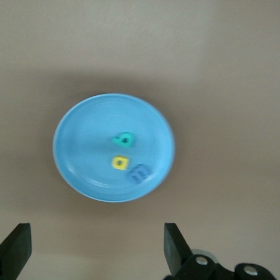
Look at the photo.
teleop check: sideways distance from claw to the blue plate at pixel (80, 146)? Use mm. It's 45 millimetres left.
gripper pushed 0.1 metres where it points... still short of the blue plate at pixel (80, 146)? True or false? True
